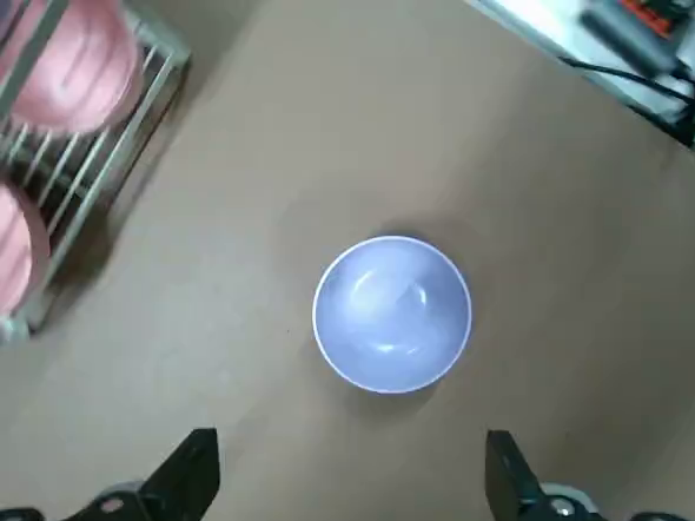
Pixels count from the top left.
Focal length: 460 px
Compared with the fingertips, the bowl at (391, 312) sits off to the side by 1.6 cm right.
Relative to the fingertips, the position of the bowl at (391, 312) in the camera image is higher.
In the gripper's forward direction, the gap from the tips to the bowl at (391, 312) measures 28.8 cm.
